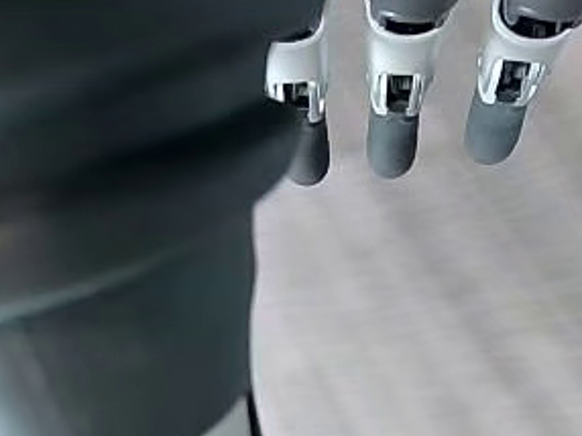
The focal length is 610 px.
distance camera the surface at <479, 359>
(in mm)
589 millimetres.

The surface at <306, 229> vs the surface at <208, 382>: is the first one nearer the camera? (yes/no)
No.

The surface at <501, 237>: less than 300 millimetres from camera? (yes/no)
No.

